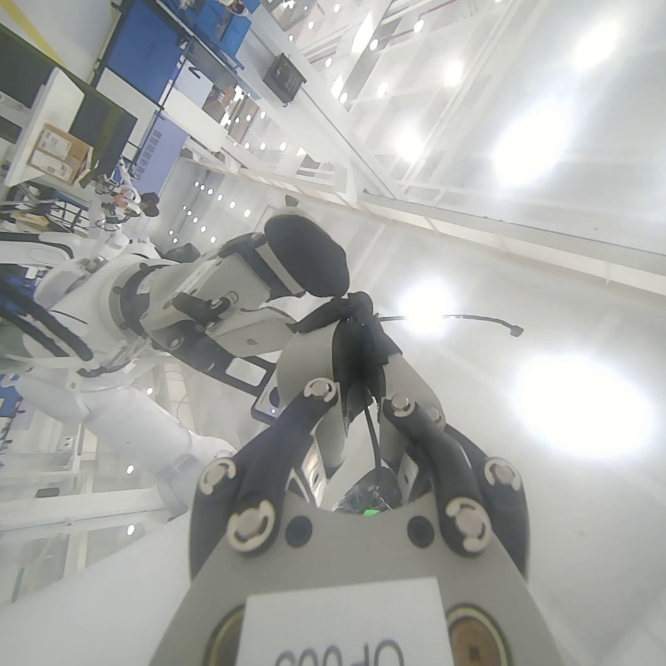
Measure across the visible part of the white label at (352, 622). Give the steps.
Real span ≈ 3.5 cm
Opposite edges: (244, 622), (444, 622)
Span in the image = 444 - 244 = 200 px
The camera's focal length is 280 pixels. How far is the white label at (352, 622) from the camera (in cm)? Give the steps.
Depth = focal length × real span / span in the image = 280 × 3.5 / 200 = 4.9 cm
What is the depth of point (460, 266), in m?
5.341
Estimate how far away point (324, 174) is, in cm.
608.2
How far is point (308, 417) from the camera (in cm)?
8.5
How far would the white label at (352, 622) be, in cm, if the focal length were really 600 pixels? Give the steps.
Depth = focal length × real span / span in the image = 600 × 3.5 / 200 = 10.5 cm
